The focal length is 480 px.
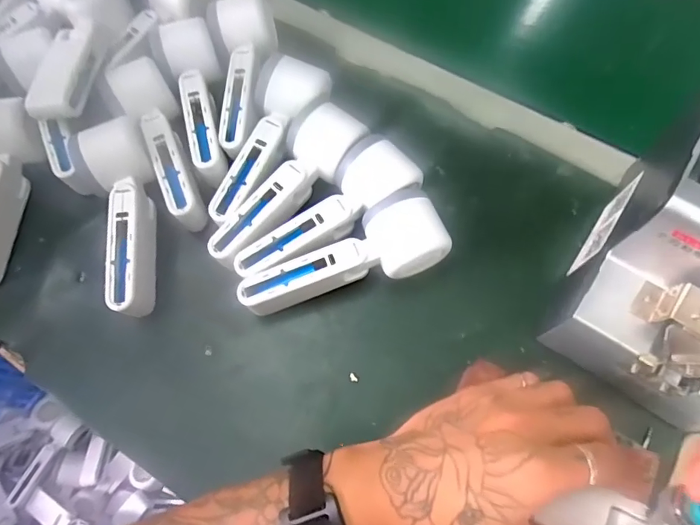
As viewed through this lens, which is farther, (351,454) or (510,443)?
(351,454)

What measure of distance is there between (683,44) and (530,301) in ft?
1.397

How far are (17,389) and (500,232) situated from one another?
87.6 centimetres

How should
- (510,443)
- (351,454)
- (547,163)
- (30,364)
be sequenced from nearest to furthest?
1. (510,443)
2. (351,454)
3. (30,364)
4. (547,163)

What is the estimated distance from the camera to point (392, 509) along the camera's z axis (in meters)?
0.267

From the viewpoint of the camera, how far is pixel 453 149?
0.440 meters

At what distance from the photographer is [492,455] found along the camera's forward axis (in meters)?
0.260

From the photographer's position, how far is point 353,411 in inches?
14.60

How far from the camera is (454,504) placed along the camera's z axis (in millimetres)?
257

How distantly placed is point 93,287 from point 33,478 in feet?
1.955

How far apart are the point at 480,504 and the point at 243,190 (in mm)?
278

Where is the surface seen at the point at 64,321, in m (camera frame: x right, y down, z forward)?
(-0.230, 0.048, 0.386)

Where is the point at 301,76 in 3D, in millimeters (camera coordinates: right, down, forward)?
(-42, -163, 416)

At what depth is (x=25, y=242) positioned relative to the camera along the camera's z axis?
16.30 inches

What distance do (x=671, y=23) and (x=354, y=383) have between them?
22.85 inches

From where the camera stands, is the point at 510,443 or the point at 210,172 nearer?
the point at 510,443

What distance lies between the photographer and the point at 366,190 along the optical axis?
38.3 centimetres

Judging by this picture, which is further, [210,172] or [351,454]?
[210,172]

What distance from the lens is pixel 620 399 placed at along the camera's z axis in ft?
1.150

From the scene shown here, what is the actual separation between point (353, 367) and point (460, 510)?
0.145 m

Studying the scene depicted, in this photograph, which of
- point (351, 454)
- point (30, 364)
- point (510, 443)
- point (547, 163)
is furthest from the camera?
point (547, 163)

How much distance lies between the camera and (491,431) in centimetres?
27.0

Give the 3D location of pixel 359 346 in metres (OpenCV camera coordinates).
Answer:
(0.008, 0.068, 0.385)
